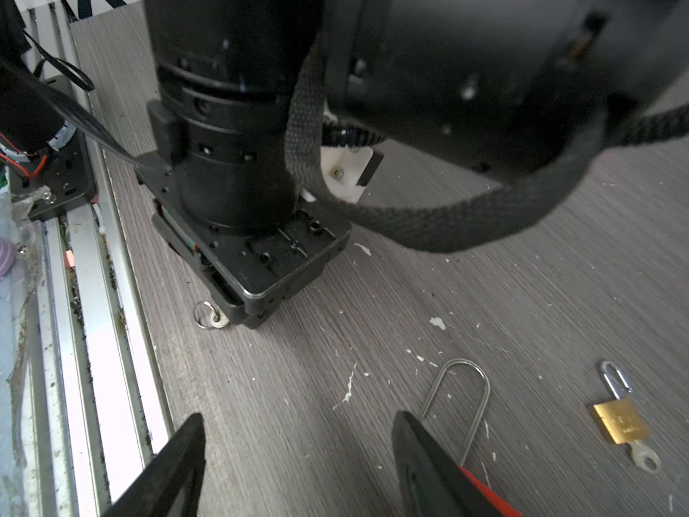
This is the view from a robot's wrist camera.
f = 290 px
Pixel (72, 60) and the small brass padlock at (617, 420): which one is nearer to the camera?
the small brass padlock at (617, 420)
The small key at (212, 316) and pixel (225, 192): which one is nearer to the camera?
pixel (225, 192)
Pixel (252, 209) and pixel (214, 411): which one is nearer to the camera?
pixel (252, 209)
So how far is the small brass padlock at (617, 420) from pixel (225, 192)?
250 millimeters
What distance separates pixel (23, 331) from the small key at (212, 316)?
145 millimeters
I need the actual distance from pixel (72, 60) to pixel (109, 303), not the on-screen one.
355 millimeters
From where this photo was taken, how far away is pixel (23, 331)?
185 millimeters
